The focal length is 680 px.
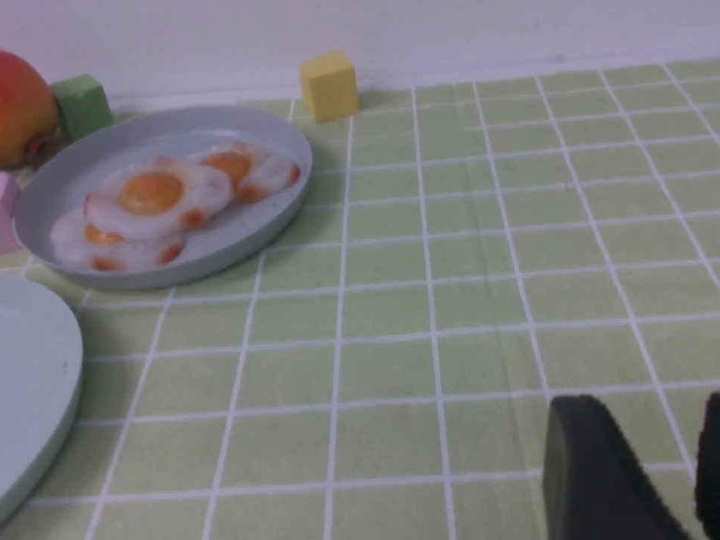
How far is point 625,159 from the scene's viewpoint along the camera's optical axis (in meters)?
0.439

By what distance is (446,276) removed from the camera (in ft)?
1.220

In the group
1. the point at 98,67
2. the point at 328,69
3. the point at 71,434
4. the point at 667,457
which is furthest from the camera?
the point at 98,67

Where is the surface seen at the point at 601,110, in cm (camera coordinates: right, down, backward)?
(17.5, -11.5, -49.1)

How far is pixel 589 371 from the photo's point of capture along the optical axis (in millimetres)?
310

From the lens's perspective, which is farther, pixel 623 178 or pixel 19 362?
pixel 623 178

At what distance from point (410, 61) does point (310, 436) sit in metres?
0.365

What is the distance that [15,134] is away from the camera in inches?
18.98

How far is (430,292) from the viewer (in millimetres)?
363

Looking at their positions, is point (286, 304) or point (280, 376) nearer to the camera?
point (280, 376)

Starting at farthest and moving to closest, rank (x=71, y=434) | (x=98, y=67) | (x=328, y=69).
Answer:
(x=98, y=67)
(x=328, y=69)
(x=71, y=434)

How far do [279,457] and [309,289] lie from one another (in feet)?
0.355

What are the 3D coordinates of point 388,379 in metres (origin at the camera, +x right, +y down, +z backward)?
(0.014, 0.052, -0.320)

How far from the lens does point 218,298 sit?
378mm

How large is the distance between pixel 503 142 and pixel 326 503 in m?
0.293

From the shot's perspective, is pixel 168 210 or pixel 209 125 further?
pixel 209 125

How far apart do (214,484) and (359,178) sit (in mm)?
237

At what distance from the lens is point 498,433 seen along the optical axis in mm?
290

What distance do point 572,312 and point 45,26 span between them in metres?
0.473

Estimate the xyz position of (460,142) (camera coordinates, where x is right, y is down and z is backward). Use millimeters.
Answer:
(71, -90, -479)

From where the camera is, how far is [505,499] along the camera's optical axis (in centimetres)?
26.6

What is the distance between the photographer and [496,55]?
1.827ft

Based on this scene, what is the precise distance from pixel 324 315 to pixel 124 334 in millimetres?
106
